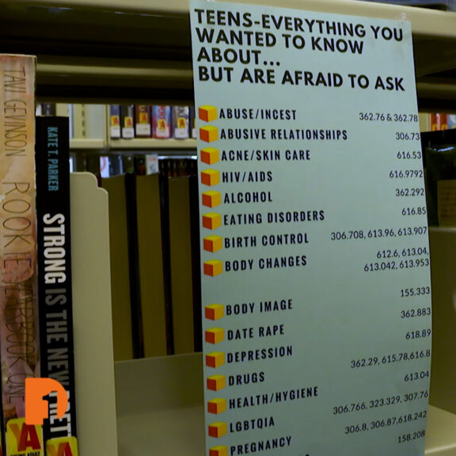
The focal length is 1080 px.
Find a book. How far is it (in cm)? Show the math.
Location: (20, 239)
Edge pixels: (11, 55), (20, 454)
Span in the image = sqrt((20 - 11)**2 + (454 - 55)**2) = 399 px
Actual span ~ 26.4 cm
Depth = focal length * actual span / span in the image = 1080 * 26.4 / 399 = 71.5 cm
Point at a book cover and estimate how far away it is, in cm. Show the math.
Location: (56, 275)
Edge pixels: (49, 117), (64, 453)
Span in the image = sqrt((64 - 49)**2 + (453 - 117)**2) = 336 px
Actual span ~ 22.6 cm
Depth = focal length * actual span / span in the image = 1080 * 22.6 / 336 = 72.6 cm
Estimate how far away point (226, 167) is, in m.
0.74
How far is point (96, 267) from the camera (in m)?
0.74
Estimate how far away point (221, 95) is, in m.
0.75
